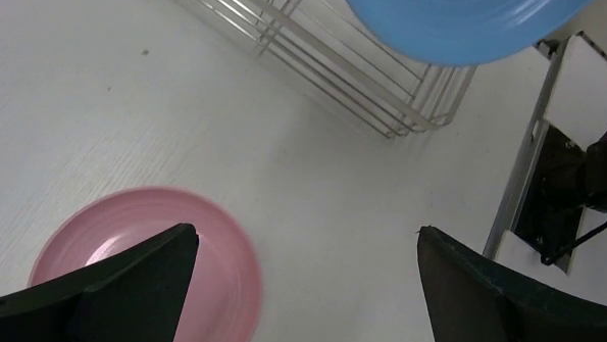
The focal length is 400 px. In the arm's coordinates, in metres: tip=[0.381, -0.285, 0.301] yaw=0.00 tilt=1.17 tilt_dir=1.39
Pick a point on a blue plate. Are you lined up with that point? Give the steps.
Blue plate: at (450, 2)
Spot straight below the gripper: (209, 269)
Error right in the image: about 0.093 m
Error up in the image: about 0.141 m
Image right, in the arm's axes = (cos(yaw), sin(yaw)) = (cos(0.00), sin(0.00)) = (1.000, 0.000)
Image up, in the arm's axes = (-sin(yaw), cos(yaw)) = (0.000, 1.000)
Move = error right * image right + error up * image up = 0.093 * (1.000, 0.000) + 0.141 * (0.000, 1.000) = (0.093, 0.141) m
Goal = tip + move = (0.381, -0.285) + (0.093, 0.141) = (0.474, -0.144) m
Length of the move = sqrt(0.093^2 + 0.141^2) = 0.169 m
Lined up (within 0.02 m)? 0.169 >= 0.02, so no
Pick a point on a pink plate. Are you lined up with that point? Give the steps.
Pink plate: at (218, 321)
Spot straight below the gripper: (209, 269)
Error right in the image: about 0.013 m
Error up in the image: about -0.051 m
Image right, in the arm's axes = (cos(yaw), sin(yaw)) = (cos(0.00), sin(0.00)) = (1.000, 0.000)
Image up, in the arm's axes = (-sin(yaw), cos(yaw)) = (0.000, 1.000)
Move = error right * image right + error up * image up = 0.013 * (1.000, 0.000) + (-0.051) * (0.000, 1.000) = (0.013, -0.051) m
Goal = tip + move = (0.381, -0.285) + (0.013, -0.051) = (0.394, -0.336) m
Length of the move = sqrt(0.013^2 + (-0.051)^2) = 0.053 m
Lined up (within 0.02 m)? 0.053 >= 0.02, so no
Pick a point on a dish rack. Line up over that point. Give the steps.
Dish rack: at (377, 83)
Spot straight below the gripper: (209, 269)
Error right in the image: about 0.197 m
Error up in the image: about 0.241 m
Image right, in the arm's axes = (cos(yaw), sin(yaw)) = (cos(0.00), sin(0.00)) = (1.000, 0.000)
Image up, in the arm's axes = (-sin(yaw), cos(yaw)) = (0.000, 1.000)
Move = error right * image right + error up * image up = 0.197 * (1.000, 0.000) + 0.241 * (0.000, 1.000) = (0.197, 0.241) m
Goal = tip + move = (0.381, -0.285) + (0.197, 0.241) = (0.578, -0.044) m
Length of the move = sqrt(0.197^2 + 0.241^2) = 0.311 m
Lined up to begin with (within 0.02 m)? 0.311 >= 0.02, so no
